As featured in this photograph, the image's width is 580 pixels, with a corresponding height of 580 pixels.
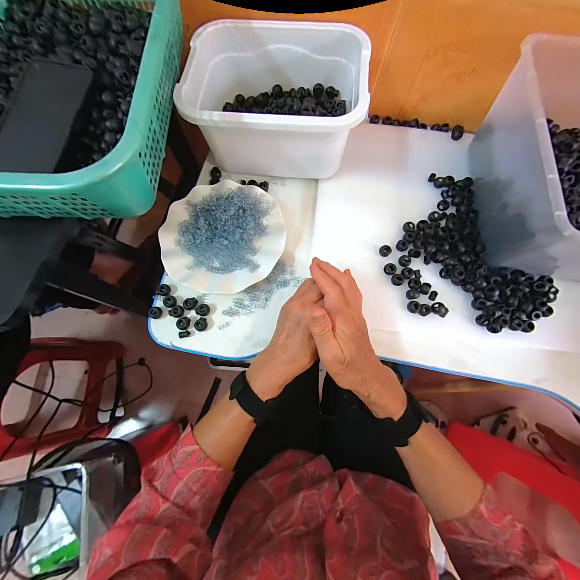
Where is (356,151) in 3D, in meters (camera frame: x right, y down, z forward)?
(0.119, -0.251, 0.447)

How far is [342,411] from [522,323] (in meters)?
0.329

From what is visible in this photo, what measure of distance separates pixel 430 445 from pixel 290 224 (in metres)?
0.343

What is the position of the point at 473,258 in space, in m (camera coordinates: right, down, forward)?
(0.278, -0.047, 0.374)

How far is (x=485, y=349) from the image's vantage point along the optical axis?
35.5 centimetres

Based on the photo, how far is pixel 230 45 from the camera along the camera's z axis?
37.8 centimetres

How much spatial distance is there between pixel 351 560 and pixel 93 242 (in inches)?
22.76

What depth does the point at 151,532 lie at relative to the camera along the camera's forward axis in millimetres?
229

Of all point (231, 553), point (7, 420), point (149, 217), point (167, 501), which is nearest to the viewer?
point (167, 501)

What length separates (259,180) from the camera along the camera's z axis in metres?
0.421

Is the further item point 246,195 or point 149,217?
point 149,217

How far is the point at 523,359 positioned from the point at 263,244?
41.4 cm

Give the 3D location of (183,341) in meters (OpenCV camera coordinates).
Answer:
(-0.152, 0.073, 0.353)

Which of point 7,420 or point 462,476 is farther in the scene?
point 7,420

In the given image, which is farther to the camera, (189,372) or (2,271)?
(189,372)

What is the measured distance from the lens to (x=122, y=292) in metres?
0.504

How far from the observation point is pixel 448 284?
36.8 centimetres

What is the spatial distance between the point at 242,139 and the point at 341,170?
0.173 metres

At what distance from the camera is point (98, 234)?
0.448 metres

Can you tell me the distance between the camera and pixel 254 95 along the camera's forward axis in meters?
0.444

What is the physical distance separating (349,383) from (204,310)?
218 millimetres

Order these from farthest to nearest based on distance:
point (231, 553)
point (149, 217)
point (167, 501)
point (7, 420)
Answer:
point (7, 420) → point (149, 217) → point (231, 553) → point (167, 501)

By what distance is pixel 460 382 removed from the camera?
0.718 metres
